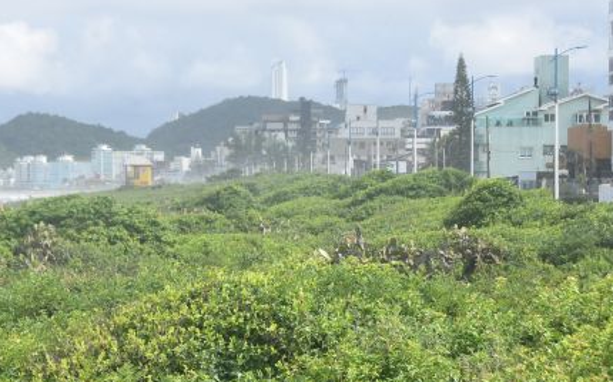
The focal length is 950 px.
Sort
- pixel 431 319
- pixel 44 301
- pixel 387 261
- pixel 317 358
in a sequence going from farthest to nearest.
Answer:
pixel 387 261 > pixel 44 301 > pixel 431 319 > pixel 317 358

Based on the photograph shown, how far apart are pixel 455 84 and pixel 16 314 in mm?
65983

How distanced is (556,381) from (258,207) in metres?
41.1

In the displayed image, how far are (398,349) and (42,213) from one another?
73.0ft

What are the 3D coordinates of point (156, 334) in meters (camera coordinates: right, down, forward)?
(-1.79, 1.71, 11.18)

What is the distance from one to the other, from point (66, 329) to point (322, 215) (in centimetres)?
2736

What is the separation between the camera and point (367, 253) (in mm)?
19360

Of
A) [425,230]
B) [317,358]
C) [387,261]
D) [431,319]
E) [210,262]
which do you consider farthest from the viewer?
[425,230]

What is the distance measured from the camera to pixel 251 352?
419 inches

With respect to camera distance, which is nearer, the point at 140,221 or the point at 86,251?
the point at 86,251

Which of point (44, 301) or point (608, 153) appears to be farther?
point (608, 153)

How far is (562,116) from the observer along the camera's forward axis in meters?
70.8

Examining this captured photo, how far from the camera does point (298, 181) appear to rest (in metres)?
71.3

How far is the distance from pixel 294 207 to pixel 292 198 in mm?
11938

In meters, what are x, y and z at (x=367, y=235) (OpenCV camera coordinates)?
(1.77, 1.31, 27.58)

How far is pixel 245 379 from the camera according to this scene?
9878mm

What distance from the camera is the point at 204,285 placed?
499 inches

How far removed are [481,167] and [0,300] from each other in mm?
58874

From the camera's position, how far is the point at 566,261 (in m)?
18.2

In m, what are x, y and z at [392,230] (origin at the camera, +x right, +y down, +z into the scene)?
(2.71, 1.23, 29.68)

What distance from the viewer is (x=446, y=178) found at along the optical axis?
48.5 meters

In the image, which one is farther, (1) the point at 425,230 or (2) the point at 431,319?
(1) the point at 425,230

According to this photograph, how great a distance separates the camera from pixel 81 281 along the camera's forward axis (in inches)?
695
